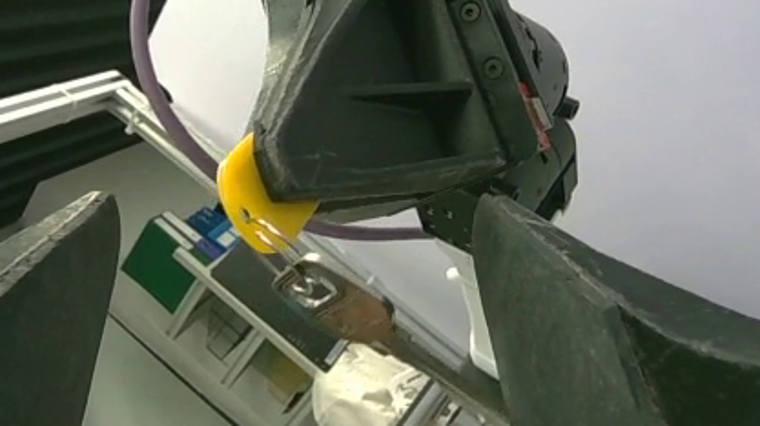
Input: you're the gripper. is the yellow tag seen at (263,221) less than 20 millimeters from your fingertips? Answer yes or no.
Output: Yes
